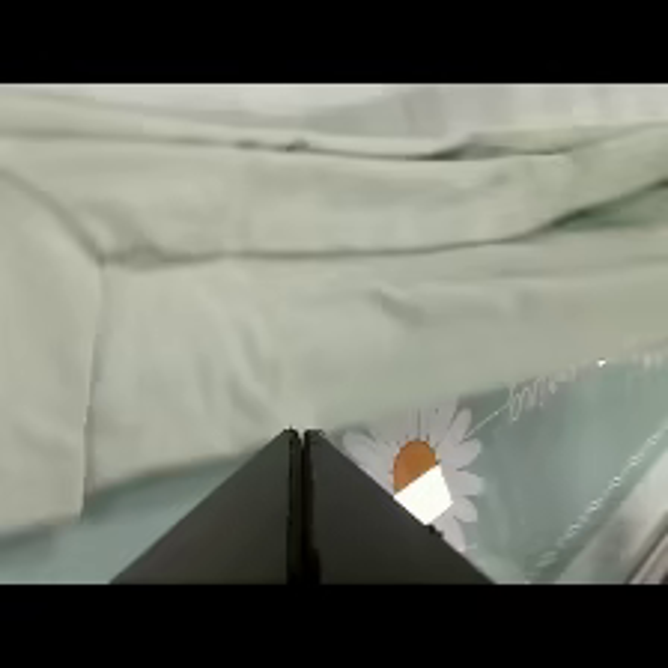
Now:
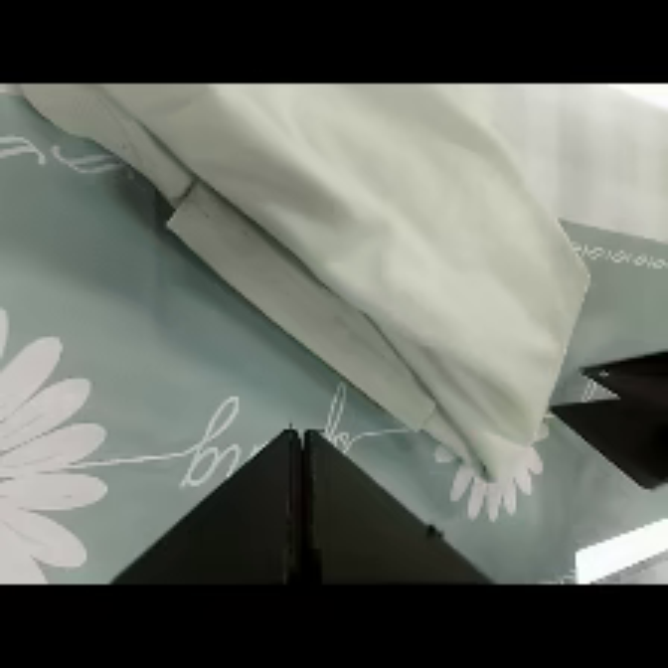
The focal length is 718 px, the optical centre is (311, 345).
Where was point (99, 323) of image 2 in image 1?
out of view
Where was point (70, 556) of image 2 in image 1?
out of view
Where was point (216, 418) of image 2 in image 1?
out of view
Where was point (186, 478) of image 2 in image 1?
out of view
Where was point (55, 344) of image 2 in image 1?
out of view
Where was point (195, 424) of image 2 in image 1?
out of view
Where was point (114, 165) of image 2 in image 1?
out of view
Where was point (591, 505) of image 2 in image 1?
[546, 485]
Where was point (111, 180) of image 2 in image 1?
out of view
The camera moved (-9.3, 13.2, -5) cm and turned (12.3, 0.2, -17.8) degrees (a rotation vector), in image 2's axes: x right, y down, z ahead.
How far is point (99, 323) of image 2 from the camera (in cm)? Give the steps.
Match in image 1: out of view, so can't triangulate
Depth ≈ 27.7 cm
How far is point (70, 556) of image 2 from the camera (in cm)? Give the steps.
Match in image 1: out of view, so can't triangulate
Depth ≈ 26.6 cm
